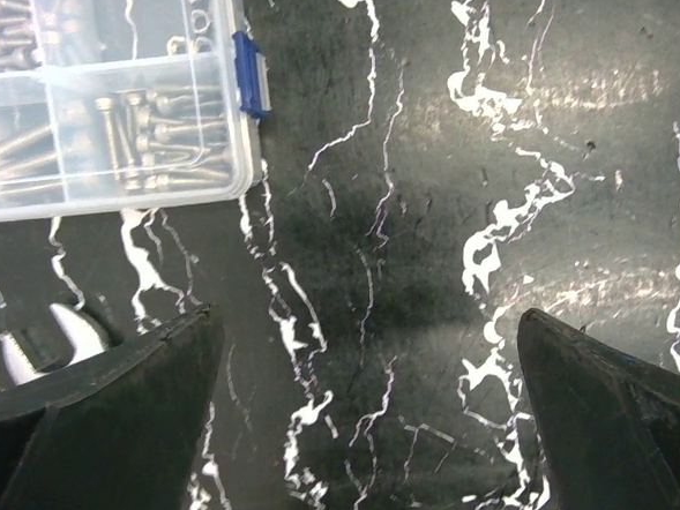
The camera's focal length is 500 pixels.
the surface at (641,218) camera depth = 8.0in
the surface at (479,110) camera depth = 8.1in
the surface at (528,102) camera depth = 8.0in
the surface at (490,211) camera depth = 8.3in
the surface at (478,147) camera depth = 8.2in
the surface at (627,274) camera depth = 8.2in
